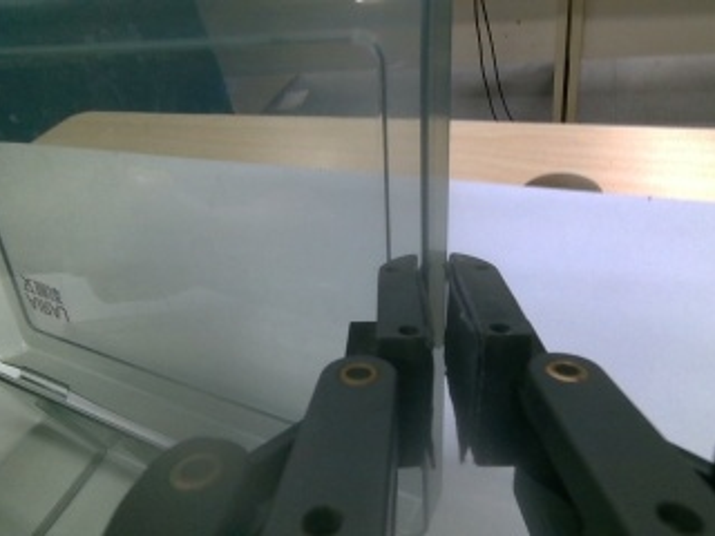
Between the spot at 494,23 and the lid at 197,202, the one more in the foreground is the lid at 197,202.
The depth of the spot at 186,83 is 128 millimeters.
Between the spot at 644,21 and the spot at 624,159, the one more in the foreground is the spot at 624,159.
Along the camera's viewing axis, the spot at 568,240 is 234 millimeters out.
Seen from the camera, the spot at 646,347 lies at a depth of 184 millimeters.
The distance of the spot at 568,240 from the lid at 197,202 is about 174 millimeters.
